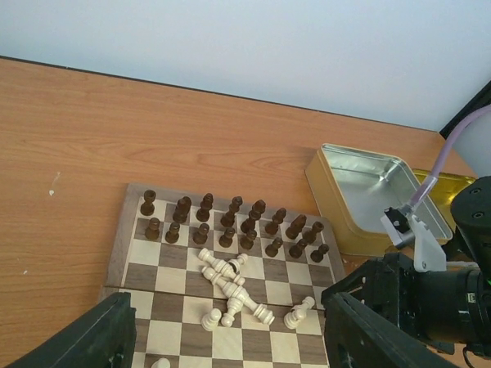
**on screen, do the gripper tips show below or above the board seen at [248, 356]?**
Above

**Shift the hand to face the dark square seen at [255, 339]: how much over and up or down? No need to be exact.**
Right 0.03 m / down 0.19 m

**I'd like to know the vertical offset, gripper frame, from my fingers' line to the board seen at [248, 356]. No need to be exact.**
Down 0.20 m

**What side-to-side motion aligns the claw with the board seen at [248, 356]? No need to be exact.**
Right 0.02 m

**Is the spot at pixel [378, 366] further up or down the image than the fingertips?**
Down

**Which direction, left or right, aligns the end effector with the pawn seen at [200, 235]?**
Left

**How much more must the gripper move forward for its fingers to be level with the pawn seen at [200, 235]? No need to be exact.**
Roughly 0.24 m

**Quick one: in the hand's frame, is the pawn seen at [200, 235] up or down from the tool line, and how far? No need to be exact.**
Down 0.12 m

